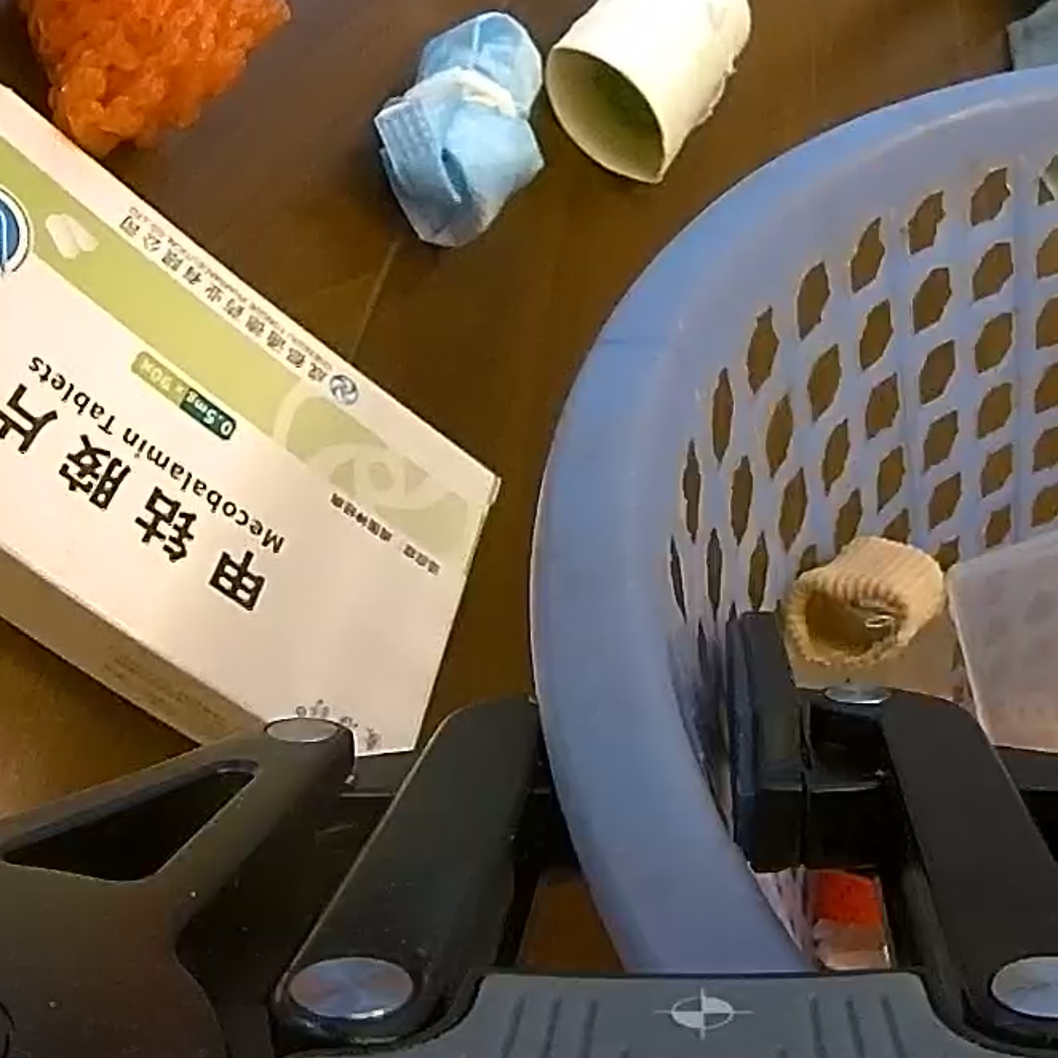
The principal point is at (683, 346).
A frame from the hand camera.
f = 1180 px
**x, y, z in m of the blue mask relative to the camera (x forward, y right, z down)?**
(0.315, -0.050, -0.067)

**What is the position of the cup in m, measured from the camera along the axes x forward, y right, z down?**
(0.381, 0.002, -0.108)

